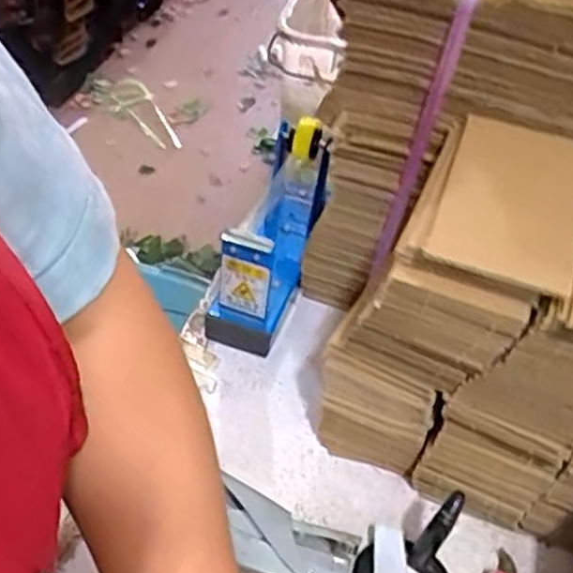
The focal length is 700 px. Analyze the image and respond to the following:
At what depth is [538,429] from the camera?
1.469ft

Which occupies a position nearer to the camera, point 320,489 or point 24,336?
point 24,336

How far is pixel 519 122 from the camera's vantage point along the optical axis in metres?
0.49

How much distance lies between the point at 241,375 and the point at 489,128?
266mm

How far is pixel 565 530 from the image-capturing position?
1.623 feet

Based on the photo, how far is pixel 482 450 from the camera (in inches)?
18.99

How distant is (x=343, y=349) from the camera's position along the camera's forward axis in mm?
480

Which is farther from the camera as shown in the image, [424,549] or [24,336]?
[424,549]

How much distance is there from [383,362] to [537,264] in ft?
0.39

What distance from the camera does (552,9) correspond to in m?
0.45

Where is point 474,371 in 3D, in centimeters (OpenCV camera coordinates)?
(11.2, 5.3, 43.4)

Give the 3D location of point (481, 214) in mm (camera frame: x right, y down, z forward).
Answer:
(111, -39, 426)

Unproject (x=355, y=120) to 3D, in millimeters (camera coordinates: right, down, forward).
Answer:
(48, -116, 533)

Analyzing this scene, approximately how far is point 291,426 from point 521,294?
0.749ft

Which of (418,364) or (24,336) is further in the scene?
(418,364)

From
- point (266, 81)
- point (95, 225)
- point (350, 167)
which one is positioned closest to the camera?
point (95, 225)

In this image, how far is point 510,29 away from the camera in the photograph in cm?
45.4

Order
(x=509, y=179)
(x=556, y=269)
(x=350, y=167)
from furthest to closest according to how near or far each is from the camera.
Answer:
(x=350, y=167)
(x=509, y=179)
(x=556, y=269)

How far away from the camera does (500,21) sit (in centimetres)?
45.4

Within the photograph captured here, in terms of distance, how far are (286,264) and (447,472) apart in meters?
0.27

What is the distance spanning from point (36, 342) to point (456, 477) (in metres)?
0.37

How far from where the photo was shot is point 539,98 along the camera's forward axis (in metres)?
0.48

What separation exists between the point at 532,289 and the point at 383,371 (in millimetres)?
119
